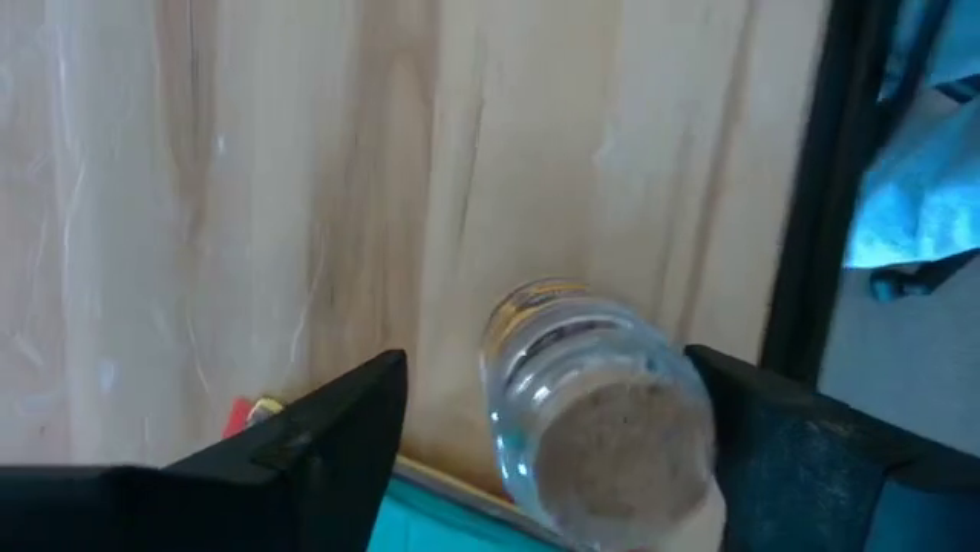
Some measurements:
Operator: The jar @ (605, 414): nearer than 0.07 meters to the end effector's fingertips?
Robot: Yes.
